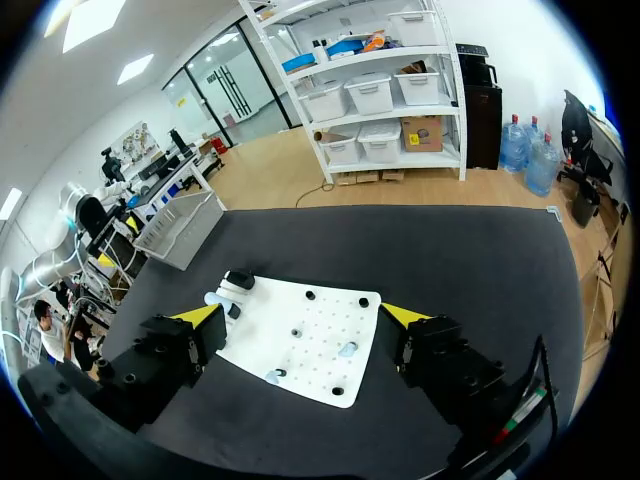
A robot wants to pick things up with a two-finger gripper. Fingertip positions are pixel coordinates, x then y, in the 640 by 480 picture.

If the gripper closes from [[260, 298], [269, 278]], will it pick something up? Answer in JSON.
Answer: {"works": false, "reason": "misses"}

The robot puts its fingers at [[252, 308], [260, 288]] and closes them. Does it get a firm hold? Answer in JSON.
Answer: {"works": false, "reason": "finger_hits_object"}

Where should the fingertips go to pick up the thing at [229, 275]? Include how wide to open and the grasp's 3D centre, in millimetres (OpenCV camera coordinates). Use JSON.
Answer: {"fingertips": [[242, 302], [259, 269]], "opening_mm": 69, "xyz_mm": [-100, 93, 356]}

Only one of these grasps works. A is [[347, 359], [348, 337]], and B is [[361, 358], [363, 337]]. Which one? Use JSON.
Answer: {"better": "A", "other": "slips"}

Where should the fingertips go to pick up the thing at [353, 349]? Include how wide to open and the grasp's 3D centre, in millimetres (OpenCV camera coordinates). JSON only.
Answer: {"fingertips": [[342, 340], [355, 359]], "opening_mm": 31, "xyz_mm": [49, 141, 225]}

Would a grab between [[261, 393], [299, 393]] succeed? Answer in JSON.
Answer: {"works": false, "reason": "misses"}

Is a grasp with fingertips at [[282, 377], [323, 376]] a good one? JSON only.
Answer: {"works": false, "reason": "finger_hits_object"}

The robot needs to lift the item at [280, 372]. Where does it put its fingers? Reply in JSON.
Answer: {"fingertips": [[261, 378], [298, 376]]}

